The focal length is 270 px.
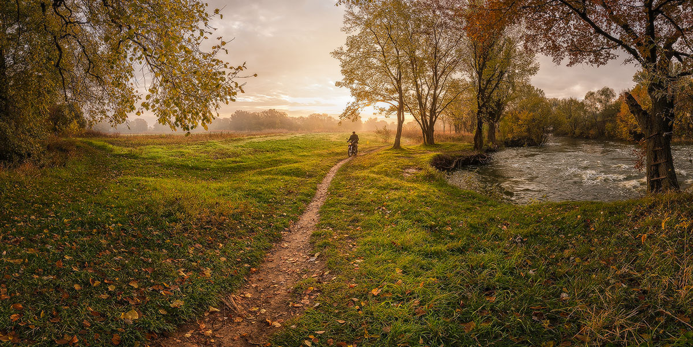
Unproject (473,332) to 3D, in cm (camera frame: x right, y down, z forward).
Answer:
(190, 237, 399)

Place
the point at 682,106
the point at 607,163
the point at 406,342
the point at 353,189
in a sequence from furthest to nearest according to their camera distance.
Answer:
the point at 607,163 → the point at 353,189 → the point at 682,106 → the point at 406,342

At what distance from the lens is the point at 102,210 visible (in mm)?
7785

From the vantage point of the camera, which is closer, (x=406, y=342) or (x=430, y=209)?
(x=406, y=342)

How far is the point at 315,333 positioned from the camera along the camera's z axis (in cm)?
441

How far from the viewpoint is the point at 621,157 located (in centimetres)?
2258

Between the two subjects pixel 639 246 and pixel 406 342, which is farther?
pixel 639 246

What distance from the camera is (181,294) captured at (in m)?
5.20

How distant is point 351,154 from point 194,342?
71.2ft

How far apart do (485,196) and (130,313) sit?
12.6 metres

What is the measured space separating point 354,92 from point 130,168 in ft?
71.7

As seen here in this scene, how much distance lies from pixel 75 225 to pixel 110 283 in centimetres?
307

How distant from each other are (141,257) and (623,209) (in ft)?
40.4

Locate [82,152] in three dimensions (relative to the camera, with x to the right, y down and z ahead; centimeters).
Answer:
(-1838, -147, 1859)

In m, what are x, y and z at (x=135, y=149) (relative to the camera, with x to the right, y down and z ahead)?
(-18.24, -2.07, 23.05)

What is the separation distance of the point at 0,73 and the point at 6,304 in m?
16.3

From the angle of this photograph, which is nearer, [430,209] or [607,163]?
[430,209]

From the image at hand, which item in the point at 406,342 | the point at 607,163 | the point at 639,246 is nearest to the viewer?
the point at 406,342

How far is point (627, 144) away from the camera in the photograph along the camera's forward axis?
33.4 m

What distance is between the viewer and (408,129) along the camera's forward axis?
57594 mm

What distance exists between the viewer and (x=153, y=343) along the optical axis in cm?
414

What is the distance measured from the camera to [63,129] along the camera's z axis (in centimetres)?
1894

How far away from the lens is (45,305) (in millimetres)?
4254
